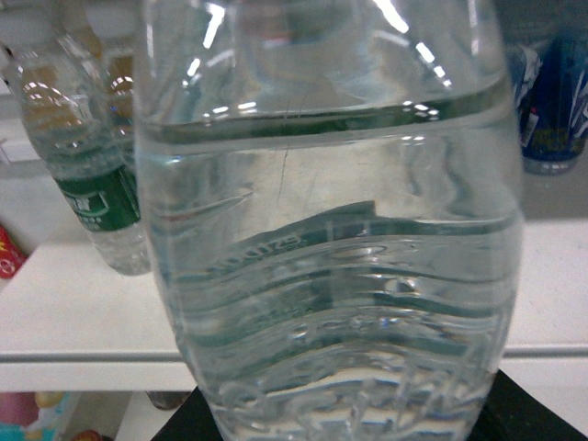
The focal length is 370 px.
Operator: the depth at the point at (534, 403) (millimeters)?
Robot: About 68 mm.
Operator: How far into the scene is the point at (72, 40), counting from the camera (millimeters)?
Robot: About 248 mm.
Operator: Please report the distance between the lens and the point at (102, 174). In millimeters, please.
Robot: About 282 mm.
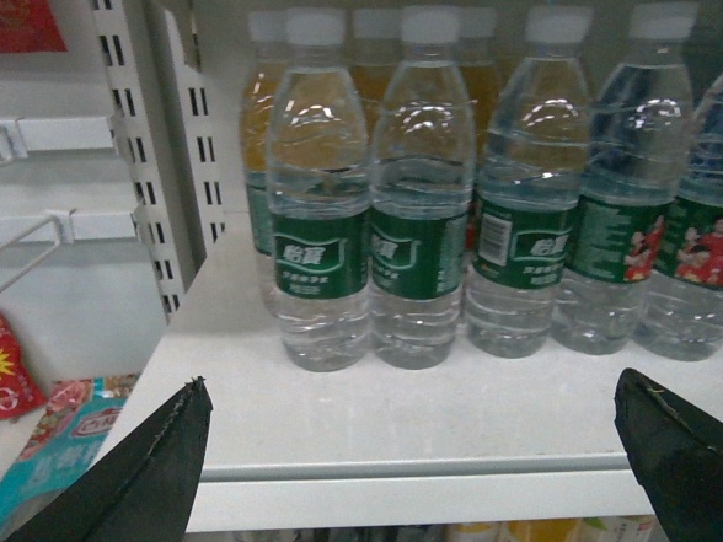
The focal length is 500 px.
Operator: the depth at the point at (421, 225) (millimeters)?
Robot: About 291 mm.
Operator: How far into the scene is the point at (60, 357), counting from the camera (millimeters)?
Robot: About 641 mm.
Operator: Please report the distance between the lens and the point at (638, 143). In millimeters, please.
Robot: About 290 mm.
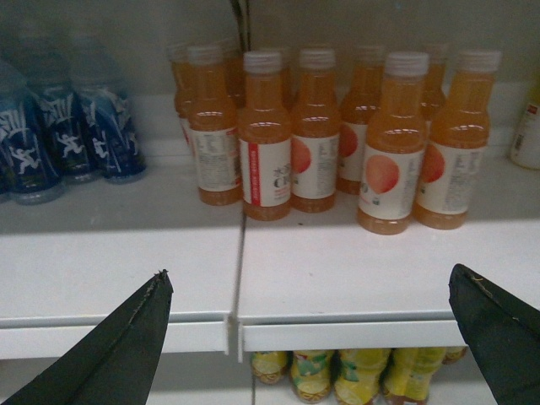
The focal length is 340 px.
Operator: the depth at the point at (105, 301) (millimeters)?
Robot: About 313 mm.
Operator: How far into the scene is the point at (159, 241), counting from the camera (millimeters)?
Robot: About 396 mm.
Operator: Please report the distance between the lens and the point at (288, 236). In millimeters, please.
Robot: About 407 mm.
